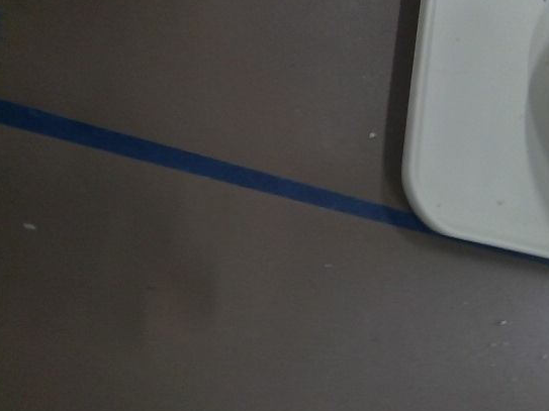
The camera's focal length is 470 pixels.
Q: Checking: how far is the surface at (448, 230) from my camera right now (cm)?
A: Approximately 27.3 centimetres.
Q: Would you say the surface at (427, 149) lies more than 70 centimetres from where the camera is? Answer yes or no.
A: No.
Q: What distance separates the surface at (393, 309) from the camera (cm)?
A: Approximately 26.2 centimetres.
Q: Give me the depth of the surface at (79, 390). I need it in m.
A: Approximately 0.210 metres.
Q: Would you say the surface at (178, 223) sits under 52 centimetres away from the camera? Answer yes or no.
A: Yes.
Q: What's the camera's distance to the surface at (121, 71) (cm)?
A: Approximately 23.2 centimetres.
